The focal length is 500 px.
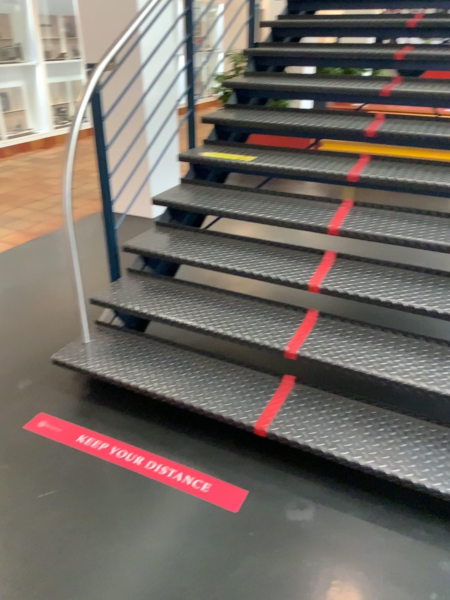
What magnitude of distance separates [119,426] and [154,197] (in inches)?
50.9

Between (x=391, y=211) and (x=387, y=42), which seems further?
(x=387, y=42)

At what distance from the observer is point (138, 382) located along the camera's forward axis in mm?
2131

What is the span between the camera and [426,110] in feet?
9.12

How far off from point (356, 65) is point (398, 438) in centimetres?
240

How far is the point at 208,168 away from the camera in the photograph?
115 inches

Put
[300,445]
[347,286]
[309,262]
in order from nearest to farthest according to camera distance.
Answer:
[300,445]
[347,286]
[309,262]

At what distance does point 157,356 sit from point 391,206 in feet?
4.46

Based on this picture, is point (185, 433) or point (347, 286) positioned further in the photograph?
point (347, 286)

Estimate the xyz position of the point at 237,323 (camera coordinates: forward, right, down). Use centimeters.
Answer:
(220, 6, 13)

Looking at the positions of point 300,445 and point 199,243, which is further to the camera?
point 199,243

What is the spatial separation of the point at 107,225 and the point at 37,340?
0.79 m

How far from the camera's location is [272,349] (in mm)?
2285

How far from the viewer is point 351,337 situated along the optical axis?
2.12 m

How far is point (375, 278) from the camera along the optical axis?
2256 millimetres

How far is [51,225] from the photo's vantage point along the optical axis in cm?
446

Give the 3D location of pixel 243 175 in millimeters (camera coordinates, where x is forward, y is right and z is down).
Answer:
(2824, 112, -668)

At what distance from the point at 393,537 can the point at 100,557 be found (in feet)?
3.12

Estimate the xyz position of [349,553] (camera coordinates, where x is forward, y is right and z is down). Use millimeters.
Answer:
(1587, 399, 829)

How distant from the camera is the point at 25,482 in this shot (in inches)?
72.3

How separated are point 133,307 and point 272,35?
2580mm

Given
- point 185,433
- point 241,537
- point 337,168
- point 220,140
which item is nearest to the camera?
point 241,537

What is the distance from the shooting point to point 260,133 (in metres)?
3.00
